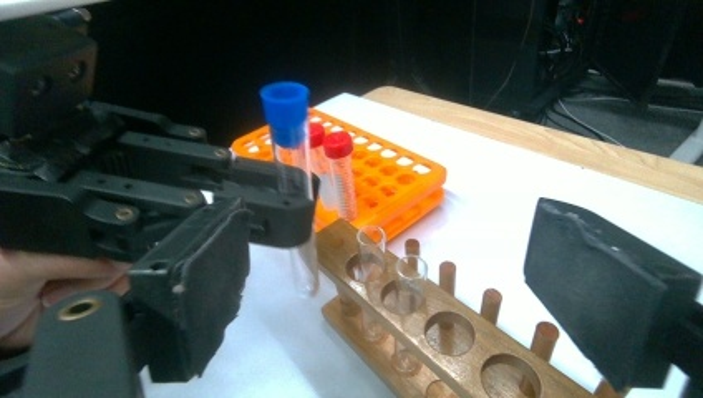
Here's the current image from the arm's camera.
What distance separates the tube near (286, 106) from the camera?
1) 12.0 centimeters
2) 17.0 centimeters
1
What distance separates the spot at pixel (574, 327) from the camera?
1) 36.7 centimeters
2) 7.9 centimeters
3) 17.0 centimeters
2
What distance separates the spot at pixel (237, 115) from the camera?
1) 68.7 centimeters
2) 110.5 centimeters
2
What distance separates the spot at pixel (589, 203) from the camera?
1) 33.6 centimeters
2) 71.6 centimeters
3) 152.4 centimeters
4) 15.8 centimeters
1
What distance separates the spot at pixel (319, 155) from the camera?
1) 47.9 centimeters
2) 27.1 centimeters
2
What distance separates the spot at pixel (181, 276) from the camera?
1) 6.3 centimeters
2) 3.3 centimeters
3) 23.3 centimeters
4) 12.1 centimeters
1
